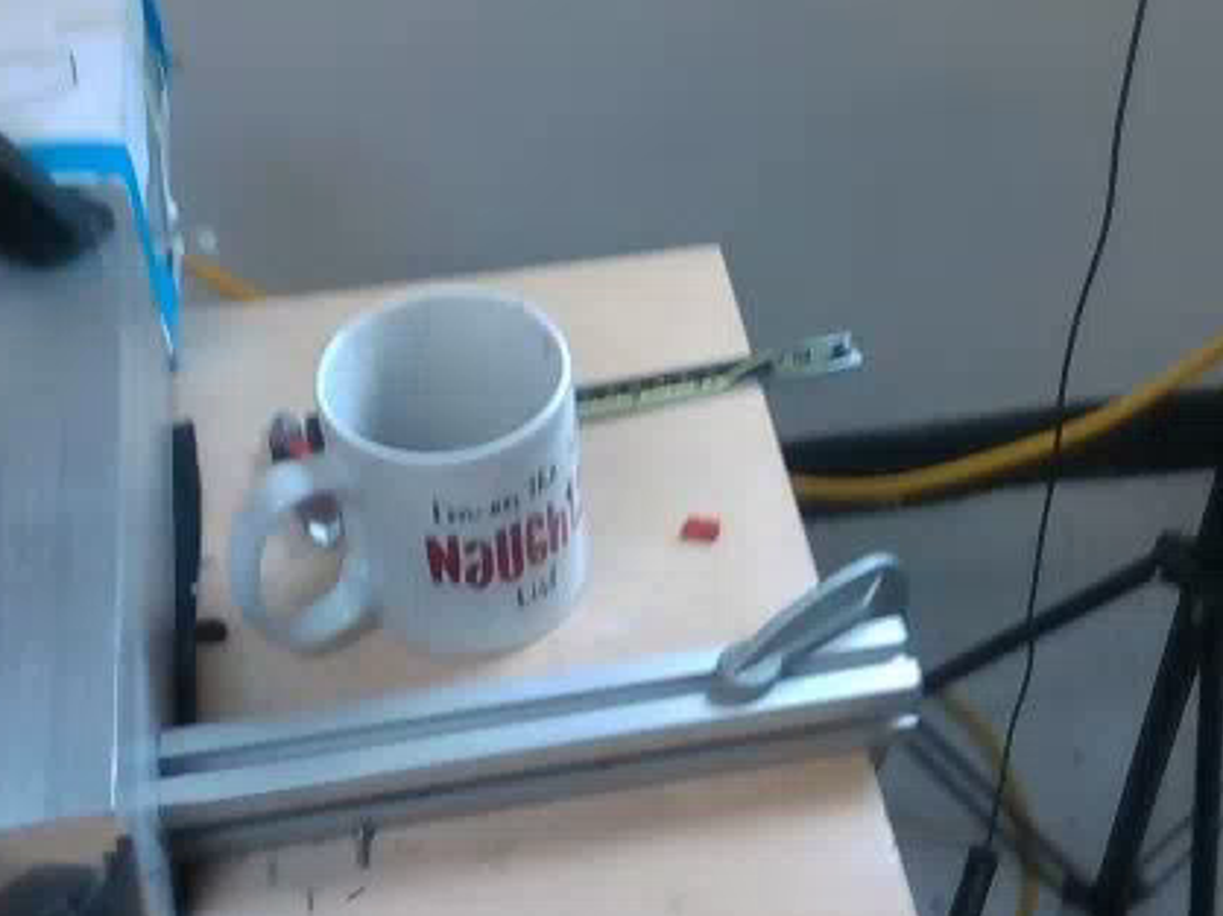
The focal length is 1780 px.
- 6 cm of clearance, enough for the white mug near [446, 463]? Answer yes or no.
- no
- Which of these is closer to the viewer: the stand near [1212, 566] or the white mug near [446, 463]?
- the white mug
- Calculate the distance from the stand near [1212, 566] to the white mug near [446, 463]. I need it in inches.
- 24.8 in
